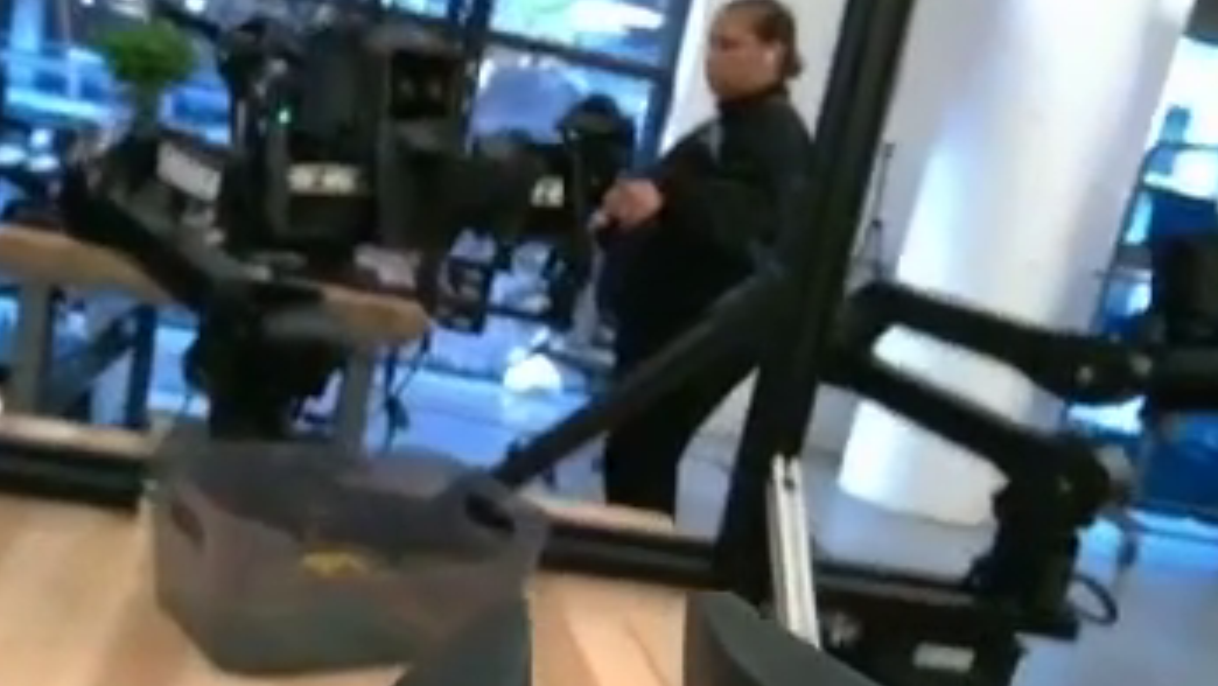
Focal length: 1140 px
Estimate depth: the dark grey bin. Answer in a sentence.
The dark grey bin appears at a camera distance of 22.2 inches.
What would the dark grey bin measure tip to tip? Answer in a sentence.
The maximum extent of the dark grey bin is roughly 7.9 inches.
